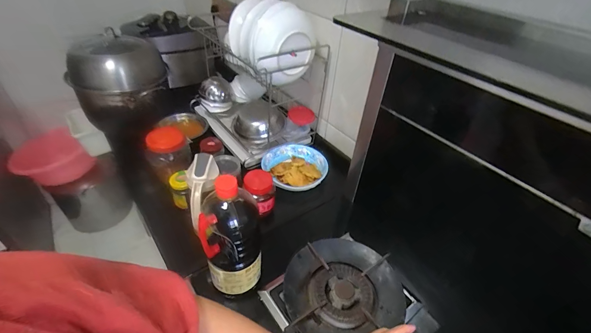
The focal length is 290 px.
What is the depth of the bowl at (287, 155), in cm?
89.6
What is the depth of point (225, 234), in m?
0.495
